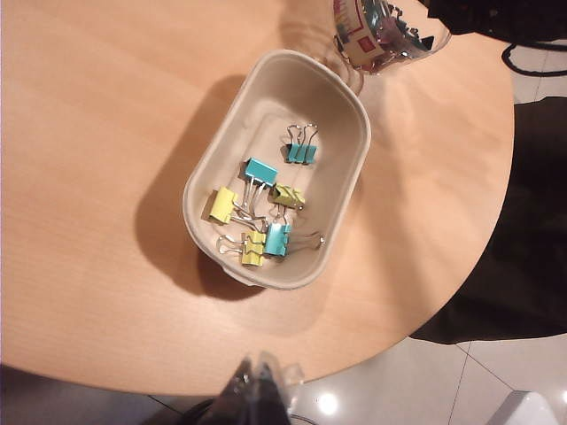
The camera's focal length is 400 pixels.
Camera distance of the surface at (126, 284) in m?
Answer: 0.273
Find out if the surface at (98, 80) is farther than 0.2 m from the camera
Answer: yes
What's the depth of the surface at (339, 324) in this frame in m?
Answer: 0.344
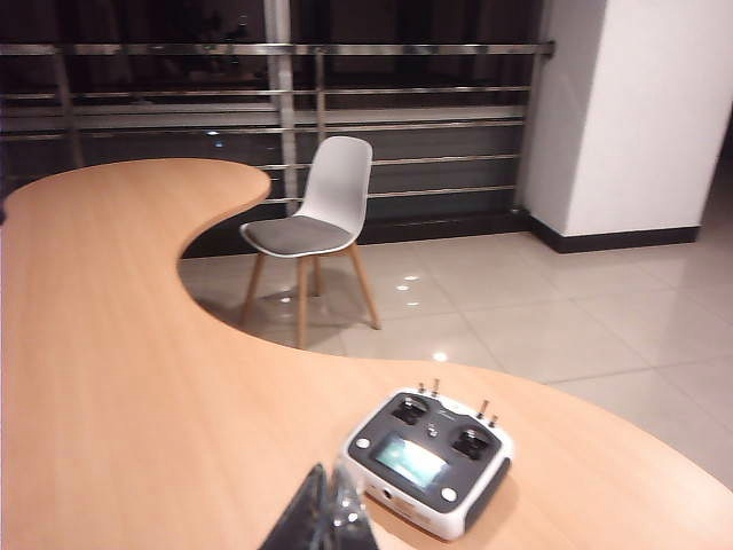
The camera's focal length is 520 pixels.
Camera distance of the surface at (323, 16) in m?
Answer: 3.019
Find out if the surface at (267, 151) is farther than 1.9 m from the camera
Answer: yes
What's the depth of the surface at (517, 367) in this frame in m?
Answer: 2.183
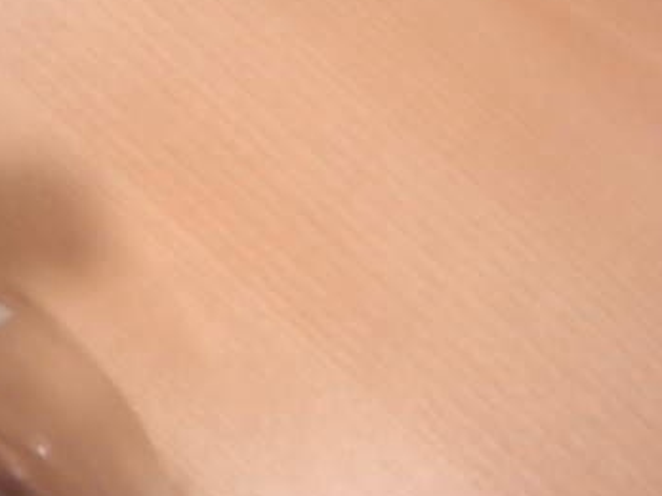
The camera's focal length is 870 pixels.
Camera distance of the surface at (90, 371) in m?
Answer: 0.169
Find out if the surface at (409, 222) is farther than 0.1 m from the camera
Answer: yes
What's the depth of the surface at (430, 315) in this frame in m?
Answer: 0.183
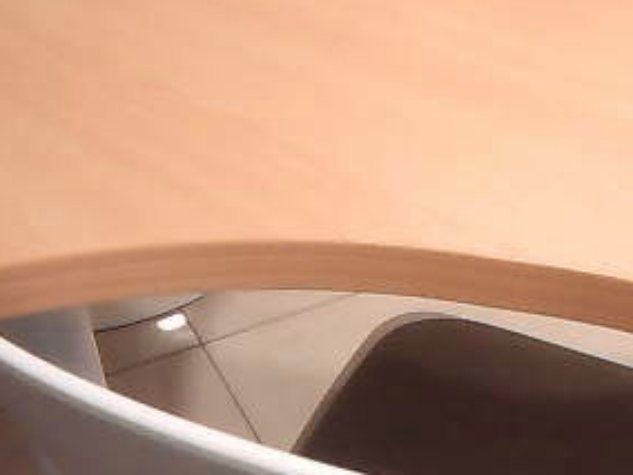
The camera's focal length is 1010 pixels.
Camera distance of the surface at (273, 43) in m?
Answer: 0.598
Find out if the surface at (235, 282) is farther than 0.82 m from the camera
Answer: no
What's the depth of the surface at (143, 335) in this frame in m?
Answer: 1.659
